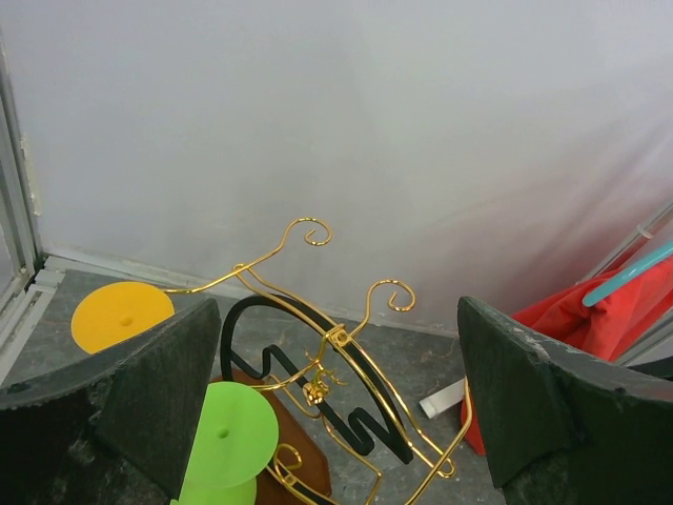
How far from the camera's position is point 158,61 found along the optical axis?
1.466ft

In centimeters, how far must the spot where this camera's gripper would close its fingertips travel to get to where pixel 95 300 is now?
27.7

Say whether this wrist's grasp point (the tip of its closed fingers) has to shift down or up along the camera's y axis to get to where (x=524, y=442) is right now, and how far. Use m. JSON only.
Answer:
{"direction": "down", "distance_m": 0.025}

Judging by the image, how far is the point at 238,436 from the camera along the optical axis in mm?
285

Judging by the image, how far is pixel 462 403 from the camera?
0.691 m

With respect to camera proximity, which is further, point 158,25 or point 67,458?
point 158,25

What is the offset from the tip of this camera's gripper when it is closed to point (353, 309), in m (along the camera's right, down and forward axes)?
(0.022, 0.085, 0.589)

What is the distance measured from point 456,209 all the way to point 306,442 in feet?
1.266

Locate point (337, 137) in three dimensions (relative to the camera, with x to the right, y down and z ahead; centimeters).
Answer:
(-0.7, -14.2, 51.1)

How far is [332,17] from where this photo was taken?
1.373 ft

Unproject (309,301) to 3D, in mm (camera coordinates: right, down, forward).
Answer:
(-58, 87, 720)

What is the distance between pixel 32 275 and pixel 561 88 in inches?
30.67

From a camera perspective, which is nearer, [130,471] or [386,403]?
[130,471]

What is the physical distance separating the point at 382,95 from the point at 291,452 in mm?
462

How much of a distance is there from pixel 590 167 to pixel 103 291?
1.949ft

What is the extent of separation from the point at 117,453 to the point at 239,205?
1.708 feet

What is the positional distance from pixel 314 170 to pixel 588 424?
0.498m

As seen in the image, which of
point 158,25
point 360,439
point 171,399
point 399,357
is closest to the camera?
point 171,399

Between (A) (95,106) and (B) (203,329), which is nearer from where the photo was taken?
(B) (203,329)

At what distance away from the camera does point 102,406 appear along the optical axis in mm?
76

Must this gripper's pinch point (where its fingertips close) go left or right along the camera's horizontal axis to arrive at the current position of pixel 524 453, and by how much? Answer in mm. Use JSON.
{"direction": "right", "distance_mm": 45}

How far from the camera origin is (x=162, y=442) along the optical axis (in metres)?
0.100

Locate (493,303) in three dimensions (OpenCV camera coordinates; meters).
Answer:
(0.272, 0.093, 0.738)

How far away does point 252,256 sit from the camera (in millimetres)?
646

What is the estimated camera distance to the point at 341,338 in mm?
344

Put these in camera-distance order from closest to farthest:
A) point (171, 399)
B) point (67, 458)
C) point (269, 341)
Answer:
1. point (67, 458)
2. point (171, 399)
3. point (269, 341)

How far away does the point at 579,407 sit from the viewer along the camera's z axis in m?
0.073
